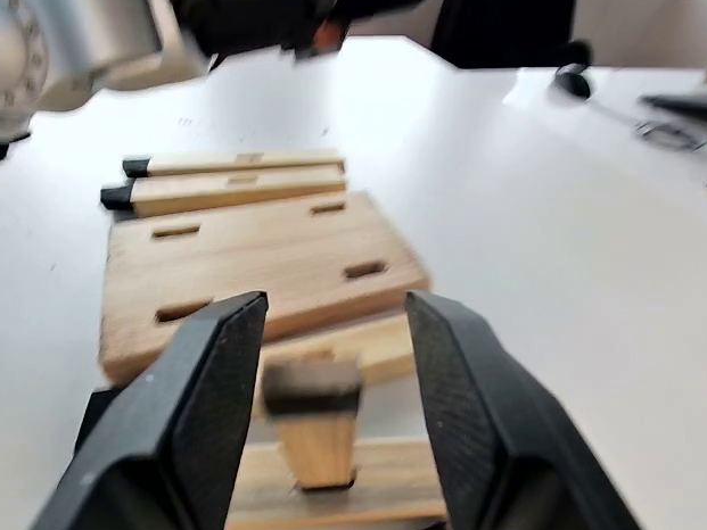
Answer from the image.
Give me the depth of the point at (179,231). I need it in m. 0.298 m
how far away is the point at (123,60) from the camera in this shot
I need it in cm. 15.5 cm
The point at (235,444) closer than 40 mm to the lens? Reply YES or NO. NO
